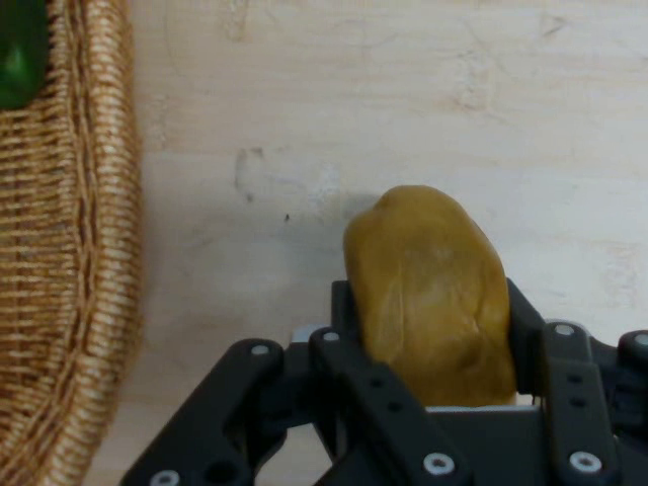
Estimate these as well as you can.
depth of the spot at (6, 175)
[inches] 9.3 inches
depth of the spot at (63, 205)
[inches] 9.2 inches
depth of the spot at (350, 200)
[inches] 9.3 inches
depth of the spot at (158, 86)
[inches] 9.9 inches
depth of the spot at (471, 16)
[inches] 9.7 inches
depth of the spot at (610, 271)
[inches] 8.8 inches
What distance is the spot at (328, 217) from the camera at (inches)? 9.3 inches
